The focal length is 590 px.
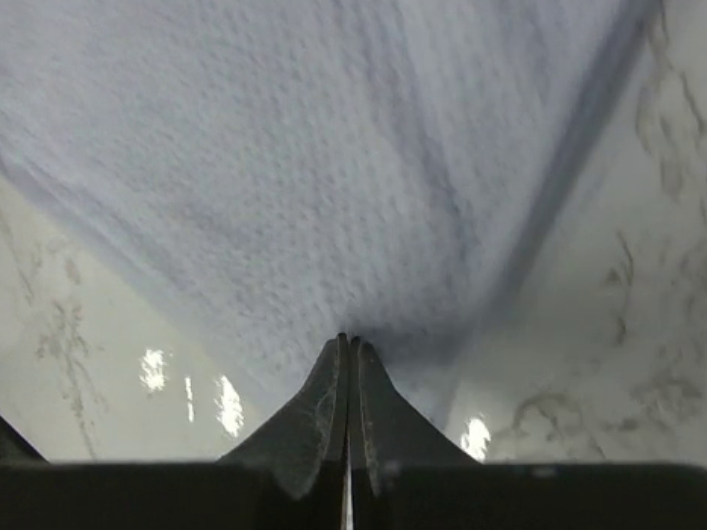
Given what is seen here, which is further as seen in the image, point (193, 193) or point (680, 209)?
point (193, 193)

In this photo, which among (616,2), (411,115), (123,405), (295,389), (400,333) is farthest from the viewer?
(123,405)

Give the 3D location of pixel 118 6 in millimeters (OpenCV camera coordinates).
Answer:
(-74, -81, 186)

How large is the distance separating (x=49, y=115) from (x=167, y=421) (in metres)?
0.135

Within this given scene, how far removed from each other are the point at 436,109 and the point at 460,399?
7.2 cm

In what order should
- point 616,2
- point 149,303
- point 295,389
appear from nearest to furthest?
point 616,2 < point 295,389 < point 149,303

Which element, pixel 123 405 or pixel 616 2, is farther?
pixel 123 405

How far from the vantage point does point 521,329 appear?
134 millimetres

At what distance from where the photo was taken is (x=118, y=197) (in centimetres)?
21.8

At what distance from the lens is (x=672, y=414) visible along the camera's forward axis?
118 millimetres

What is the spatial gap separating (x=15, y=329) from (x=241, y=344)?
0.211 meters

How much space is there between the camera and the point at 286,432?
89 millimetres

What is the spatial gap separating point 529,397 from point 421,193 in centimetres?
5.4

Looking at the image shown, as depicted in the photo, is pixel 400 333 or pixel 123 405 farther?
pixel 123 405

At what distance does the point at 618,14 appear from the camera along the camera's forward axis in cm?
10.3

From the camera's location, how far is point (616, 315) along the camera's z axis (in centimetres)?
11.9

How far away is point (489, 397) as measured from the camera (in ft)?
0.477

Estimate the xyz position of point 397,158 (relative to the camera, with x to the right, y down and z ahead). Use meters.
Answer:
(0.010, -0.025, 0.138)

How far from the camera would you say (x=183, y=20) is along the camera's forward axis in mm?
169

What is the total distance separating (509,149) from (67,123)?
176 millimetres

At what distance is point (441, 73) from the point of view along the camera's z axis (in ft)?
0.409

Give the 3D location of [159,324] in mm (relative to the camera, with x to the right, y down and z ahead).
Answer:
(-77, 24, 235)

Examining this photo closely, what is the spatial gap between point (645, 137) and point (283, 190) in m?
0.093
